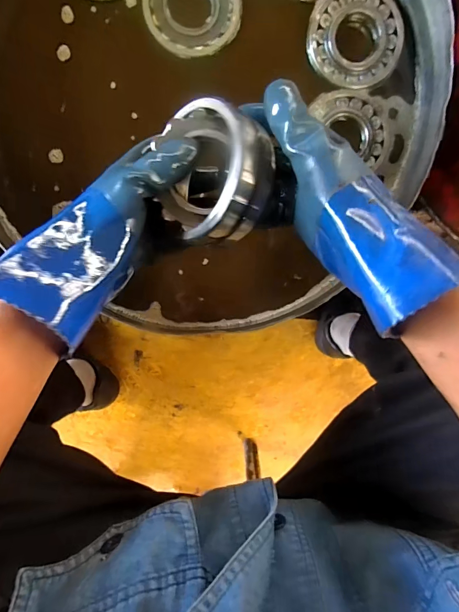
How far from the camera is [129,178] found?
0.27 meters

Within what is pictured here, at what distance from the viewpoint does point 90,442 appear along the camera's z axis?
80.8 cm

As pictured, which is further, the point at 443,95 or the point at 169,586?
the point at 443,95

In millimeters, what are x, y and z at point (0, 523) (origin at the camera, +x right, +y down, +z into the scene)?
(-205, 195, 307)

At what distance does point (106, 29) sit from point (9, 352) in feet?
1.35

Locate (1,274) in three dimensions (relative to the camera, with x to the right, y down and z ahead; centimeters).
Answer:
(-14.9, -2.0, 22.9)

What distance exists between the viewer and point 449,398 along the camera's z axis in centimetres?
29.2

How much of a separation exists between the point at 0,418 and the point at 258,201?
0.840ft

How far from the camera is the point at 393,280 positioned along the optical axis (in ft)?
0.78

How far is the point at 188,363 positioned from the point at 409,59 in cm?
66.1

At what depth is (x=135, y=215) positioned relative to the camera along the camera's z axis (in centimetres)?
28.9

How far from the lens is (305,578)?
238mm

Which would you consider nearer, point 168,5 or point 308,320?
point 168,5

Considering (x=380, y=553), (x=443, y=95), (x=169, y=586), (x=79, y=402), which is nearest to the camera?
(x=169, y=586)

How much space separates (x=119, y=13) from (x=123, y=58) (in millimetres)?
51

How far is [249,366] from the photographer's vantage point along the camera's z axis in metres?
0.82

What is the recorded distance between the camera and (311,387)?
872mm

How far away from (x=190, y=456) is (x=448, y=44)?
858mm

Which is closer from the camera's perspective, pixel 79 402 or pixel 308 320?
pixel 79 402

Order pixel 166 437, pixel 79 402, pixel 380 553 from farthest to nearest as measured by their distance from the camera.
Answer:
pixel 166 437 > pixel 79 402 > pixel 380 553

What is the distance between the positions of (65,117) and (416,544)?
1.823 feet

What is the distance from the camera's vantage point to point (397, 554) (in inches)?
9.83

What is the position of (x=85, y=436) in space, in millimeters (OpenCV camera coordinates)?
(-333, 304, 804)
